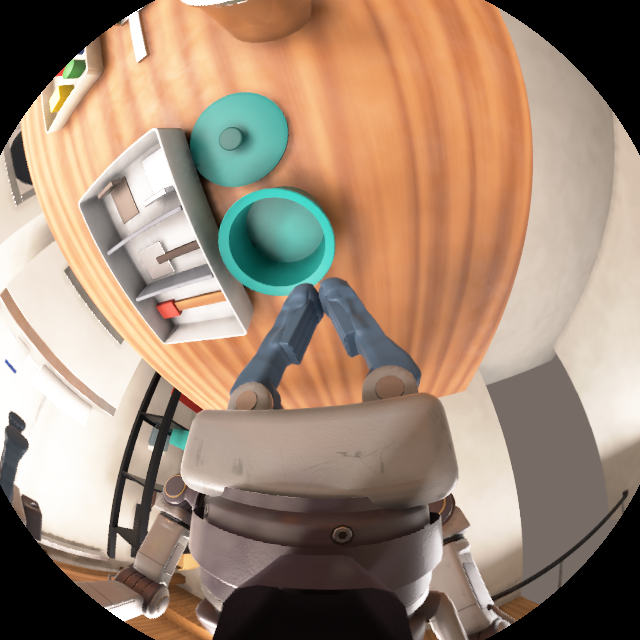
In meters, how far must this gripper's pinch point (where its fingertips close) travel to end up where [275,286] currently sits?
0.115

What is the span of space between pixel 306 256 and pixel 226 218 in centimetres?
11.2

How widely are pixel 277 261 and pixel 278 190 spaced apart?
0.377ft

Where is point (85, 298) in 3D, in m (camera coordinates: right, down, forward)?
(-1.066, -0.098, 0.565)

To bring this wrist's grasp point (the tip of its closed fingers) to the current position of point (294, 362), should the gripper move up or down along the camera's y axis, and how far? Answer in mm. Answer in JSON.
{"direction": "down", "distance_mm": 34}

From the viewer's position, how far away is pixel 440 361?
1.346 feet

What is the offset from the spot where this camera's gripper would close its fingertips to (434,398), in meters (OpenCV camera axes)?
(0.026, 0.032, -0.079)

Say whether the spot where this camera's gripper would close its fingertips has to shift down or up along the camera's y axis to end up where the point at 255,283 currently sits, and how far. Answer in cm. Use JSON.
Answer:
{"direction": "up", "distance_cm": 2.5}

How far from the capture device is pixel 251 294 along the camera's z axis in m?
0.301

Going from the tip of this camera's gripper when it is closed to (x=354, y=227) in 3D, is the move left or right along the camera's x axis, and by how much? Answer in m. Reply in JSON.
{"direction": "right", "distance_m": 0.039}

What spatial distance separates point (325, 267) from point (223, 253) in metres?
0.102

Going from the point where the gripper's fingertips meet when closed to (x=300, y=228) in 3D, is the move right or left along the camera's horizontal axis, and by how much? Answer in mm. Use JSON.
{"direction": "left", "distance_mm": 23}

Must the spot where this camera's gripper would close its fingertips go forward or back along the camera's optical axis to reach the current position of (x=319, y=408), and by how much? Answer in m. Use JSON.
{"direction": "back", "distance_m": 0.072}

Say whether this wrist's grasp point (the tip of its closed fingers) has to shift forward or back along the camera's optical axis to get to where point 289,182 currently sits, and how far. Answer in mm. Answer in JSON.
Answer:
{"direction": "forward", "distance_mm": 74}

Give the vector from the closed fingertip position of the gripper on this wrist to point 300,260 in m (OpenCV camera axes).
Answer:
(-0.025, -0.059, 0.136)

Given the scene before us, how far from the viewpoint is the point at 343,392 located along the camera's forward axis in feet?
1.619

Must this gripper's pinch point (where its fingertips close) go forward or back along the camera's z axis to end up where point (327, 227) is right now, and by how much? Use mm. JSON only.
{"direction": "forward", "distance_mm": 54}

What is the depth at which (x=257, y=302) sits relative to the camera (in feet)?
1.020

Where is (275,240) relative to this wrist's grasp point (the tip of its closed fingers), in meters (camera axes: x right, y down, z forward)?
(-0.054, -0.080, 0.119)

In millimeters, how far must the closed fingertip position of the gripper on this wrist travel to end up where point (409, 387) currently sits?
75
